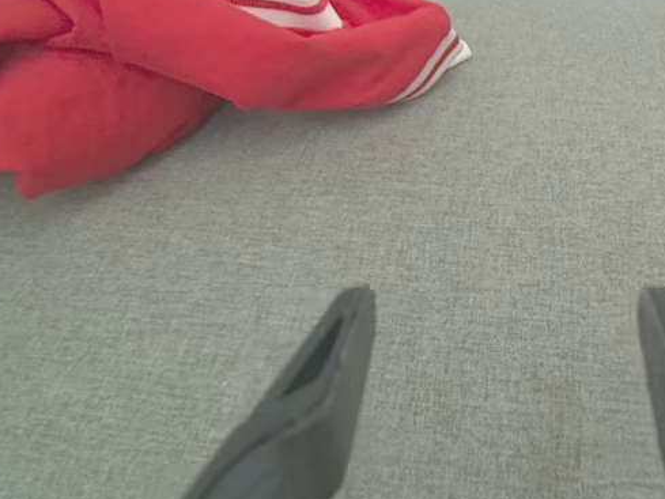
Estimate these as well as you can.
* **the surface at (571, 355) distance from viewpoint:** 172 millimetres
* **the surface at (405, 322) range from camera:** 189 millimetres
* **the surface at (512, 167) z distance from camera:** 226 millimetres
